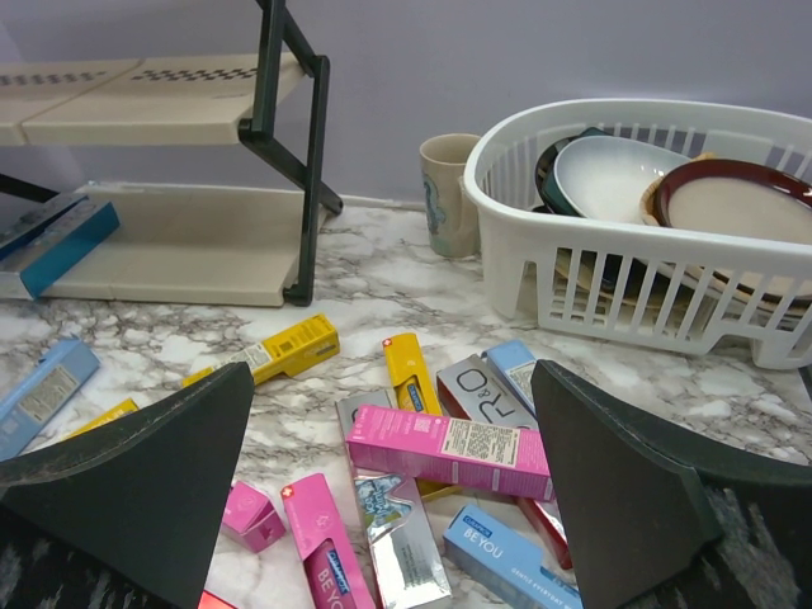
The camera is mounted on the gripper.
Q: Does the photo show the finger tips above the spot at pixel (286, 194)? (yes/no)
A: No.
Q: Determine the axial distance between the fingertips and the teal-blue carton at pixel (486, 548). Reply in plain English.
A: About 1.3 cm along the axis.
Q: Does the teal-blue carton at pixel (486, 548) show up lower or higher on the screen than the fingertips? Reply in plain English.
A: The teal-blue carton at pixel (486, 548) is lower in the picture.
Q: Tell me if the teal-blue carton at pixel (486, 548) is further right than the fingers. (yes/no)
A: yes
